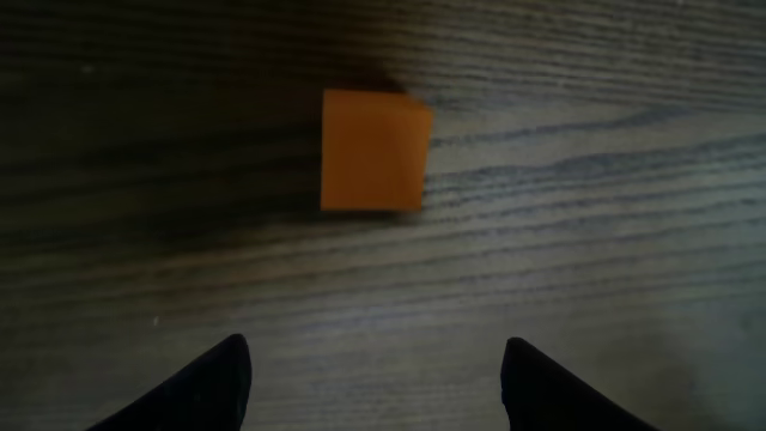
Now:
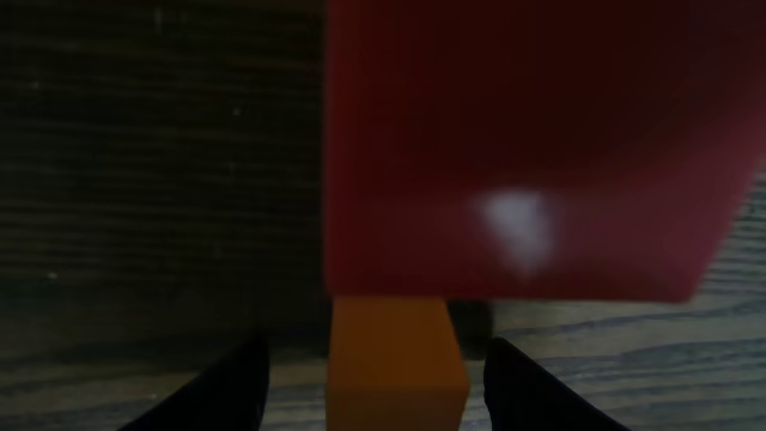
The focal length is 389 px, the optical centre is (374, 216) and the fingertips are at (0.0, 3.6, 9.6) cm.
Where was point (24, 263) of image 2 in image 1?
[63, 55]
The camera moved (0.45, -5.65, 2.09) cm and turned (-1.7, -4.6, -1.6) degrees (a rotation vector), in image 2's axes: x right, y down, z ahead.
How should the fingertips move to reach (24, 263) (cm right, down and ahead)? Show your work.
In image 1: (63, 55)
Lens distortion: small
Corrected for the turn = (63, 55) rotated by (1.7, 4.6, 1.6) degrees = (112, 43)
Disparity in y = 43 − 263 = -220 px
Pixels from centre = 43 − 216 = -173 px
Depth = (focal length × move down − pixels from centre × move ahead) / disparity = (389 × (-5.65) − (-173) × 2.09) / (-220) = (-2197.85 − (-361.57)) / (-220) = -1836.28 / (-220) = 8.3 cm
Right of the camera = (x − centre x) × depth / focal length = (24 − 374) × 8.3 / 389 = -7.5 cm
Down from the camera = (y − centre y) × depth / focal length = (263 − 216) × 8.3 / 389 = 1.0 cm
Offset = (right, down, depth) − fingertips = (-7.5, 1.0, 8.3) − (0.0, 3.6, 9.6) = (-7.5, -2.6, -1.3) cm
Is that point where the fingertips would close? no
